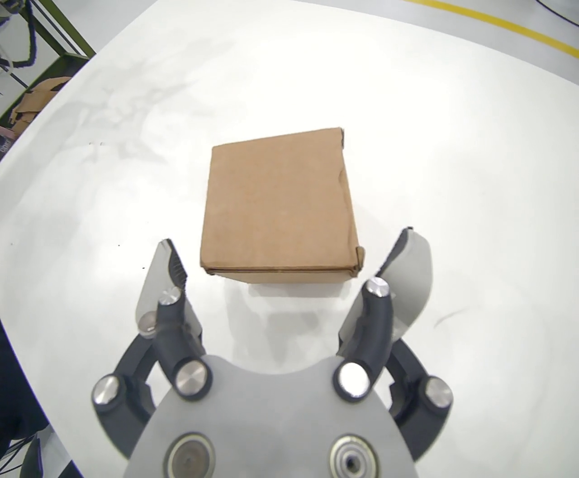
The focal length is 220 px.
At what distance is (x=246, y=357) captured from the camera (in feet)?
0.569

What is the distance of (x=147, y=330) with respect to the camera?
80mm

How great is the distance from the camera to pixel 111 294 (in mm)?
214

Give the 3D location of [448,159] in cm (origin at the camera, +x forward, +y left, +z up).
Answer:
(19.1, -15.6, 6.5)

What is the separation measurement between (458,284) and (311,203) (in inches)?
5.67

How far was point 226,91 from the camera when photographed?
269mm

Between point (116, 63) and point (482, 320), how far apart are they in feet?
1.906

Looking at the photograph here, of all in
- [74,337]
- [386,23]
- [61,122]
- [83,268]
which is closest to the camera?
[74,337]

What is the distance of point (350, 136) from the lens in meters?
0.218

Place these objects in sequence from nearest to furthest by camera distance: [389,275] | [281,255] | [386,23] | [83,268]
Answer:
[389,275]
[281,255]
[83,268]
[386,23]

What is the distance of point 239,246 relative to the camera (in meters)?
0.108

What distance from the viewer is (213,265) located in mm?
107

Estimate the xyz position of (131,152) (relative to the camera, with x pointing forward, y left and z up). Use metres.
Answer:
(0.268, 0.189, 0.097)

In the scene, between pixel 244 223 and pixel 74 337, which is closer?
pixel 244 223

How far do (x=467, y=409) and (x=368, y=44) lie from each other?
1.230 feet

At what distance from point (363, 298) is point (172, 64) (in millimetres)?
403

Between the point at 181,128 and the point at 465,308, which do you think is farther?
the point at 181,128

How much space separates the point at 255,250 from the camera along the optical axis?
4.15 inches

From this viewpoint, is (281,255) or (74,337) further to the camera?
(74,337)

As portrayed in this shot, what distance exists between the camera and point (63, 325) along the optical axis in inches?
8.39

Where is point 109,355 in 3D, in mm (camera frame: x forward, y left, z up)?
(195, 163, -120)

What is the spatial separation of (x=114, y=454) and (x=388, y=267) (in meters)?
0.275

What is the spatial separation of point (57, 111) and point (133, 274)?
0.350 metres
